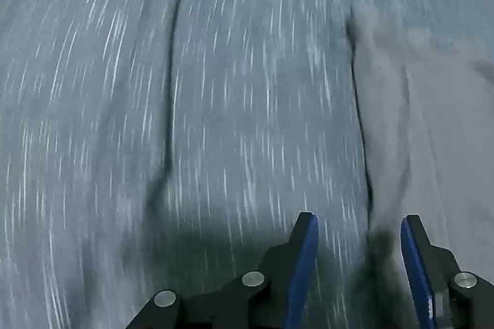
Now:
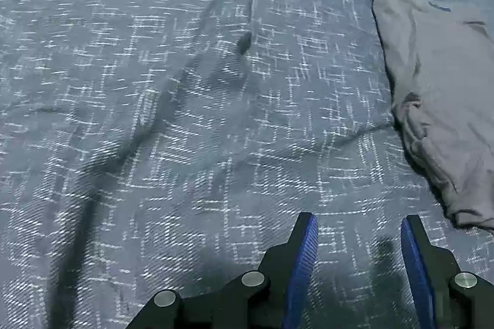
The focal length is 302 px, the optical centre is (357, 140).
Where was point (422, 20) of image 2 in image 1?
[419, 76]
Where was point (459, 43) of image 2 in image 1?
[463, 103]
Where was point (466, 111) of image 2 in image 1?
[464, 220]
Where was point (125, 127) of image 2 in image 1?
out of view
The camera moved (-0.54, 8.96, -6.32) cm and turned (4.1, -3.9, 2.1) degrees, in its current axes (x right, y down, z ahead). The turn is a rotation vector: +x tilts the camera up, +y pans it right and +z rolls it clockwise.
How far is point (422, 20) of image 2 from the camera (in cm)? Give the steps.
In image 1: (419, 76)
Lens distortion: too large to triangulate
Depth by eye ~ 29.6 cm
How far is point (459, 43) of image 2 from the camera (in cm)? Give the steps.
In image 1: (463, 103)
Lens distortion: too large to triangulate
Depth by eye ~ 30.8 cm
